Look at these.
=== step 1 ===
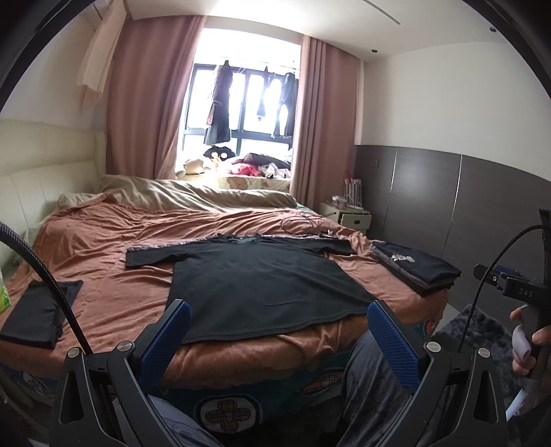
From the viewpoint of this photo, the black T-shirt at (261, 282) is 61.9 cm away.
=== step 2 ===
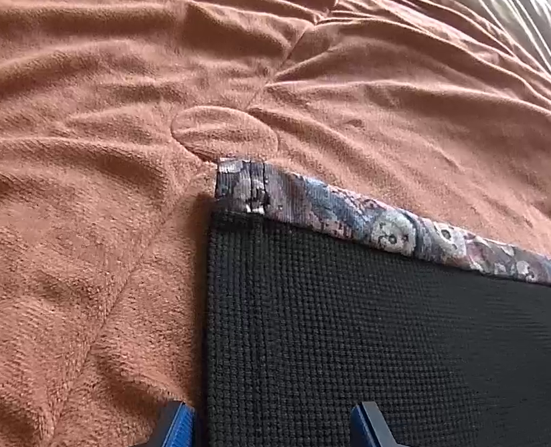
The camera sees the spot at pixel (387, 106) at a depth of 28.0 cm.
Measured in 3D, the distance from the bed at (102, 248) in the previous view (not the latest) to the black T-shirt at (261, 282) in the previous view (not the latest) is 68.7 cm.
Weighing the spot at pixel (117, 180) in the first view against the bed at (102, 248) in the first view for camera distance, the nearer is the bed at (102, 248) in the first view.
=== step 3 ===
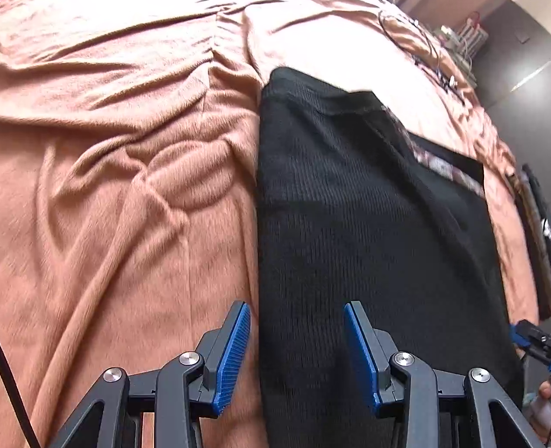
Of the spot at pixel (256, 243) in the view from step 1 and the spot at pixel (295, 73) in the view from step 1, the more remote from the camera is the spot at pixel (295, 73) in the view from step 1.
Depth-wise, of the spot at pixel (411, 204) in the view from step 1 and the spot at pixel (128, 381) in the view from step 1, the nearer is the spot at pixel (128, 381) in the view from step 1.
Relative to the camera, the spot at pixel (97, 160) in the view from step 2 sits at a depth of 16.3 cm.
